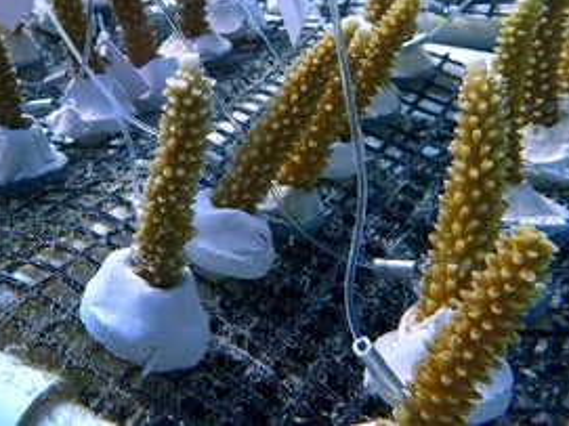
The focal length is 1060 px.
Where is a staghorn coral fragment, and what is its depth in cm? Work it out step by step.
Pixel: (469, 194)
Opposite edges: (444, 307), (492, 72)
Size in the image = √((492 − 444)² + (307 − 72)²) = 240 px
Physical size ≈ 6.1 cm
Depth = focal length × physical size / size in the image = 1060 × 6.1 / 240 = 26.9 cm
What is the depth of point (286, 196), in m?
0.337
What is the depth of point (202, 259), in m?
0.314
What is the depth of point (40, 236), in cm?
34.0
